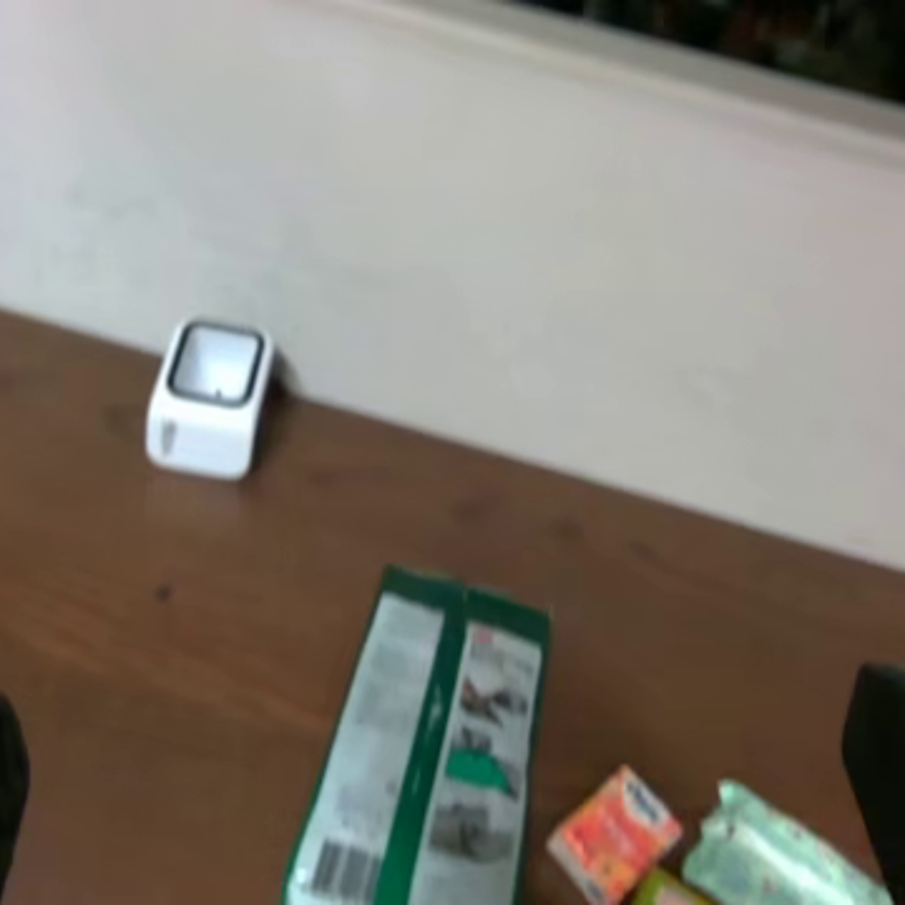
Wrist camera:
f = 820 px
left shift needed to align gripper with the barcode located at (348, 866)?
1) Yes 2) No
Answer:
1
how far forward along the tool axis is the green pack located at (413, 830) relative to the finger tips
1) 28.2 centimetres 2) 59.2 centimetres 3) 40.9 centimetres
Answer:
1
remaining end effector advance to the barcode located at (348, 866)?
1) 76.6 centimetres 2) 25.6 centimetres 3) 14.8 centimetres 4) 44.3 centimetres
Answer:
2
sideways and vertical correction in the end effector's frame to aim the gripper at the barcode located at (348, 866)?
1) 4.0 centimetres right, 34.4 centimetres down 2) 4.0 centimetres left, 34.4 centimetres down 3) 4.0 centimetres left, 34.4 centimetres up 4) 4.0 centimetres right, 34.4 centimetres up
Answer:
2
